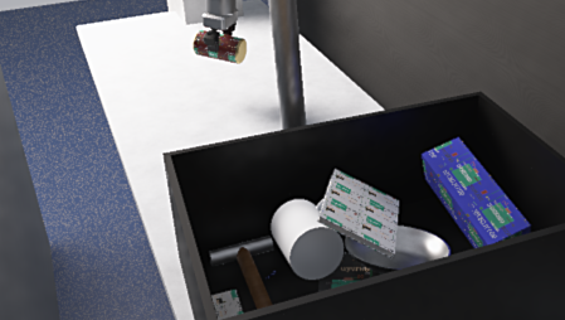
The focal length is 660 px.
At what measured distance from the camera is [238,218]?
1.19 metres

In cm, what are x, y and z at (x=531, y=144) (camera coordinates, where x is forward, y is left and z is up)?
(108.0, -42.2, 2.5)

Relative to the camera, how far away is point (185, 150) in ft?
3.60

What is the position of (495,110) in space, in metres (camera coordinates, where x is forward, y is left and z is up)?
(1.168, -0.389, 0.090)

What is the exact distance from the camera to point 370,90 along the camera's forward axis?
200.0cm

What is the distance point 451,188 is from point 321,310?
0.35 meters

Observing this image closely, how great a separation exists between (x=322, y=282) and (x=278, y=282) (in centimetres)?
14.5

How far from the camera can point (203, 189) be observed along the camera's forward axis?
1141 millimetres

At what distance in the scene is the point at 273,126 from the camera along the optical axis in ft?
5.21

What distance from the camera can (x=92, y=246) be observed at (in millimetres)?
2576

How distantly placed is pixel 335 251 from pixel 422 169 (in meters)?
0.34

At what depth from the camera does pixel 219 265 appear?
1184mm

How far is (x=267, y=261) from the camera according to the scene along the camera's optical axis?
3.885ft

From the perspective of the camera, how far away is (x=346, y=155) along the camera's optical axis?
119.3cm

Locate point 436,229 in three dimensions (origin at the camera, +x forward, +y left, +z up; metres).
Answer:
(1.226, -0.289, -0.132)
